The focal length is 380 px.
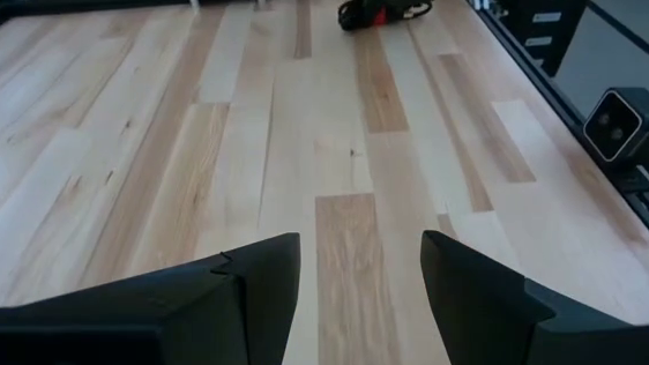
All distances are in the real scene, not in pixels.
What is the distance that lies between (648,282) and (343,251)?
0.198 meters

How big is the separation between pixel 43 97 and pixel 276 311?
0.489 meters

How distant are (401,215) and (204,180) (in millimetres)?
168

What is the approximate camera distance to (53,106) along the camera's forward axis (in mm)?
419

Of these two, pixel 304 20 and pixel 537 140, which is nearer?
pixel 537 140

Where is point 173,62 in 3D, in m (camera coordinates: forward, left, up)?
(0.473, 0.191, 0.152)

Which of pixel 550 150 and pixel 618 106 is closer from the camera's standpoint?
pixel 618 106

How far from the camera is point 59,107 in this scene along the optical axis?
1.365 feet

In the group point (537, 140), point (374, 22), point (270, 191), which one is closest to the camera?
point (270, 191)

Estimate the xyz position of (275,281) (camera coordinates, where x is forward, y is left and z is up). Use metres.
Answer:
(0.082, 0.011, -0.022)

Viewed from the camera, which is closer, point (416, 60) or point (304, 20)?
point (416, 60)

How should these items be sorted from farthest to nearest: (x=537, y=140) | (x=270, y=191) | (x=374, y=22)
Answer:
(x=374, y=22), (x=537, y=140), (x=270, y=191)

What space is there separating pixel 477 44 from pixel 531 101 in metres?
0.126

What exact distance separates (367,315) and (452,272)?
16.3 cm

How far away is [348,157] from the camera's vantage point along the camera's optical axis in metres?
0.334

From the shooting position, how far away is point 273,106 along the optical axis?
15.54 inches

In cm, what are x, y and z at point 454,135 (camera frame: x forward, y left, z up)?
(34.7, -12.0, 4.3)

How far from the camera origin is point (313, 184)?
12.33 inches

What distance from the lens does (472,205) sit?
0.290 metres

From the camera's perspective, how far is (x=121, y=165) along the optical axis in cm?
34.2

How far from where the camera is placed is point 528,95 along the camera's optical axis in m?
0.385

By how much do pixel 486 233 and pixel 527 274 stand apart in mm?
38

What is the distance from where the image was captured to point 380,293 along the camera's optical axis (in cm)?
24.3
